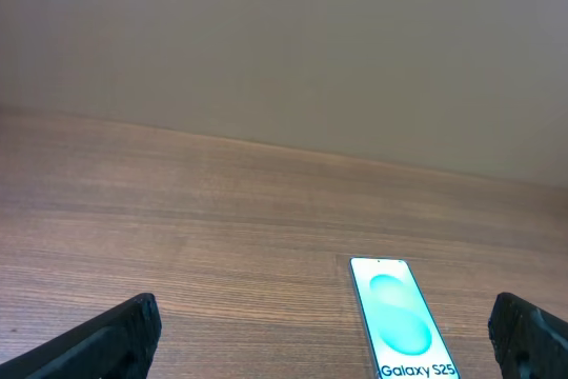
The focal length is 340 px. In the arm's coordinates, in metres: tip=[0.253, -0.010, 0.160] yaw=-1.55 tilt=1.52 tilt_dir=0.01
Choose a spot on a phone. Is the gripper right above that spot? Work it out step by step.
Phone: pixel (409, 352)
Spot straight below the gripper: below the image
Error right in the image ≈ 0.109 m
Error up in the image ≈ 0.123 m
Image right, in the arm's axes = (cos(yaw), sin(yaw)) = (cos(-1.55), sin(-1.55)) = (0.021, -1.000)
Image up, in the arm's axes = (-sin(yaw), cos(yaw)) = (1.000, 0.021)
Move = error right × image right + error up × image up = 0.109 × (0.021, -1.000) + 0.123 × (1.000, 0.021) = (0.125, -0.106) m
Target = tip + move = (0.253, -0.010) + (0.125, -0.106) = (0.378, -0.116) m
Distance to move = √(0.125² + (-0.106)²) = 0.164 m
Lined up (within 0.02 m)? 0.164 ≥ 0.02, so no
